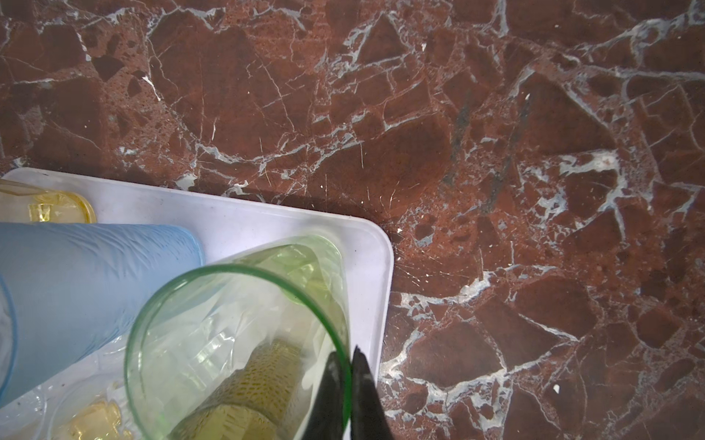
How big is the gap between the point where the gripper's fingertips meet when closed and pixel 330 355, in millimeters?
7

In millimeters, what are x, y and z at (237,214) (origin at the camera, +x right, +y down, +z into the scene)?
(-100, -6, 235)

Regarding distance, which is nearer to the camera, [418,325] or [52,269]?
[52,269]

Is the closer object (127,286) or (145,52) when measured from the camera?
(127,286)

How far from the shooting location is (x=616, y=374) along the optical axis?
0.740 feet

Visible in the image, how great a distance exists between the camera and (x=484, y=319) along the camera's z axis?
230 mm

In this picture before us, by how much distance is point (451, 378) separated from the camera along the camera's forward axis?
0.233 meters

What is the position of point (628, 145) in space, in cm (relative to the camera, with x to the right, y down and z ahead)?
(25.4, -6.4, 22.0)

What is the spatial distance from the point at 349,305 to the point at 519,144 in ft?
0.679

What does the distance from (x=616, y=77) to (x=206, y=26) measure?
1.228 ft

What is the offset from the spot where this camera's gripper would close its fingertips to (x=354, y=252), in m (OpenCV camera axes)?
(0.011, -0.024, 0.136)

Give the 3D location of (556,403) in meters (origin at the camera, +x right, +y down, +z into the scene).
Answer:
(0.197, 0.157, 0.229)

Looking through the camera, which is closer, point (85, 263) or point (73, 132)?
point (85, 263)

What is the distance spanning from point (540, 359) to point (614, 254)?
0.363 ft

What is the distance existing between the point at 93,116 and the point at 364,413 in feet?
1.111

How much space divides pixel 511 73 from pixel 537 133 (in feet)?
0.182

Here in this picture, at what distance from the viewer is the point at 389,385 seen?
0.772 ft

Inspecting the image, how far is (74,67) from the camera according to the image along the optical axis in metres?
0.242

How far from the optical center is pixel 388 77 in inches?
8.99

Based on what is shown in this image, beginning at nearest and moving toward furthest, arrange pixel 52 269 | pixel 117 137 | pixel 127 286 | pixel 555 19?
pixel 52 269, pixel 127 286, pixel 555 19, pixel 117 137

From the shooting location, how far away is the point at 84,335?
0.124 metres

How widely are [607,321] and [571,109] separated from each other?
0.182m

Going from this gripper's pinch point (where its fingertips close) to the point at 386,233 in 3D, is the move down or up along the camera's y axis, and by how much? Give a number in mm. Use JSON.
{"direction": "up", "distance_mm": 40}

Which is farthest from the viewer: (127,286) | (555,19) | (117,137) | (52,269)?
(117,137)

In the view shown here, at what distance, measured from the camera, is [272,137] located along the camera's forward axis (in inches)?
9.24

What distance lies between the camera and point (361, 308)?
23.1 centimetres

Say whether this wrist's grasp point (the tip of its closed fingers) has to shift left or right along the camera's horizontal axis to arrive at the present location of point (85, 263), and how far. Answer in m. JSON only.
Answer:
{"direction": "left", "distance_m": 0.133}
